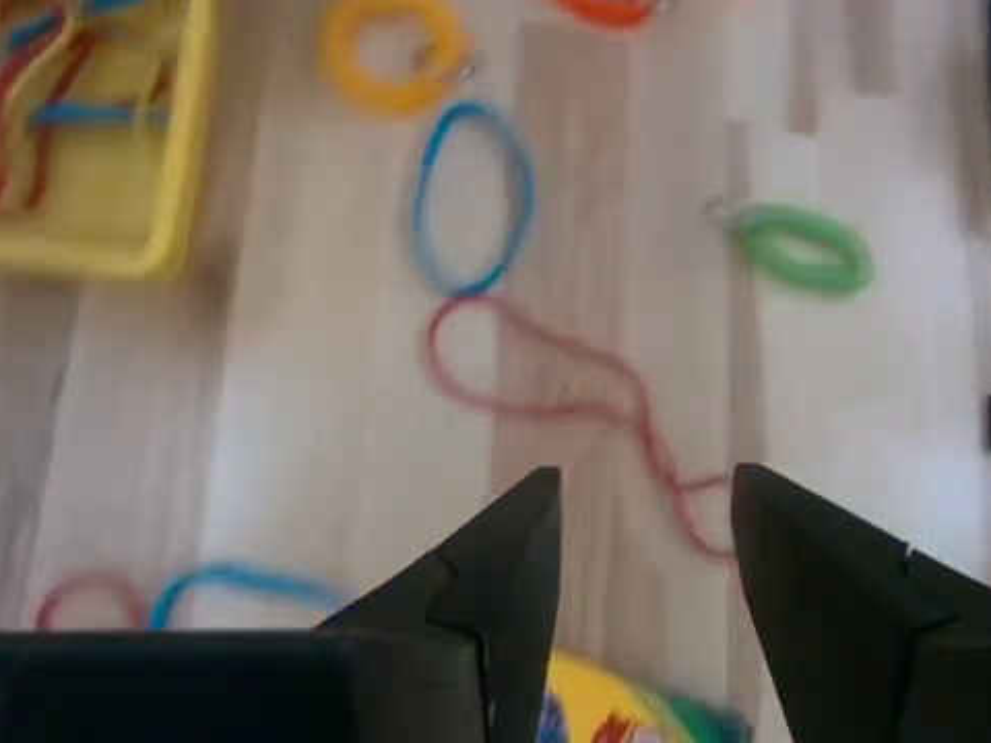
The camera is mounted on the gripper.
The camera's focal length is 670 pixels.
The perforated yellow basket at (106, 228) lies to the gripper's left.
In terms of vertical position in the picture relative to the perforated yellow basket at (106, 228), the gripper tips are further down.
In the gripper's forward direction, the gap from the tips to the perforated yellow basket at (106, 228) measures 0.115 metres.
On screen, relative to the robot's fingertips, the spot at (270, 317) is higher.
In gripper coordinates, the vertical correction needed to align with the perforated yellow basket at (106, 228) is 0.029 metres up.
